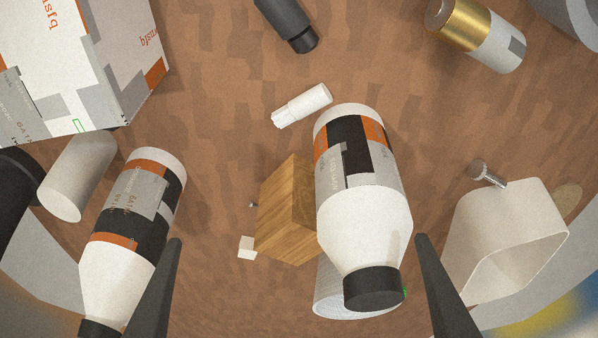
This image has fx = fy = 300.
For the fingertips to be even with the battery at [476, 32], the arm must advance 0.077 meters.
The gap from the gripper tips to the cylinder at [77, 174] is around 0.177 meters.
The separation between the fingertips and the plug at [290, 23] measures 0.112 meters.
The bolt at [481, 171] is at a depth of 0.233 meters.
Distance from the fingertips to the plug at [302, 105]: 0.100 meters.
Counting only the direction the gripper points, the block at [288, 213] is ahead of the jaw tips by 0.054 meters.
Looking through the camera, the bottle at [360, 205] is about 0.145 meters away.
